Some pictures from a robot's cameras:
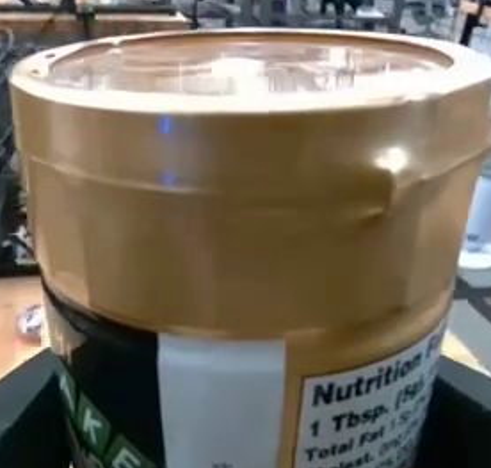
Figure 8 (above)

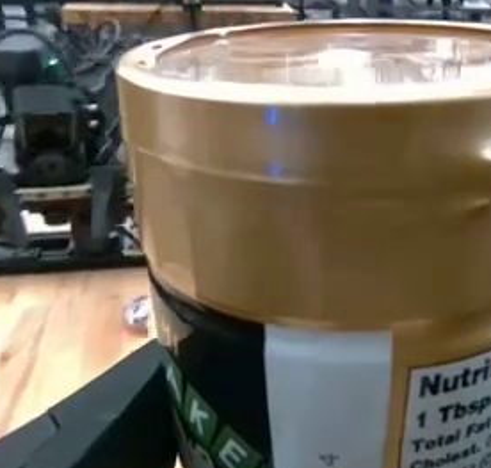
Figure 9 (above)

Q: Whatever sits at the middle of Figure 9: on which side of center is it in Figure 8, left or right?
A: left
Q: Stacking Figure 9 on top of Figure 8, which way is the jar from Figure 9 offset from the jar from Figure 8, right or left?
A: right
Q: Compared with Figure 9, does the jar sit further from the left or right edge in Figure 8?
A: right
